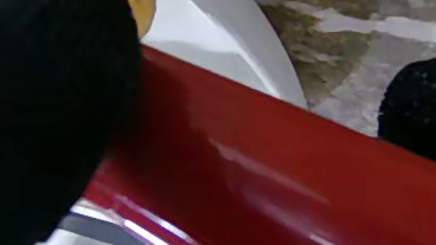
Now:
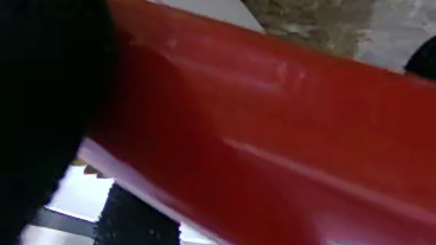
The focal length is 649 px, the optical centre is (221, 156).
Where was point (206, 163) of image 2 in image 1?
moved
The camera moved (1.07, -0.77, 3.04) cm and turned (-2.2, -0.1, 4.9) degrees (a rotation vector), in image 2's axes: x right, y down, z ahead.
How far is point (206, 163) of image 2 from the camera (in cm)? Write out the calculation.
In image 1: it moved, so can't triangulate
Estimated depth ≈ 8.9 cm
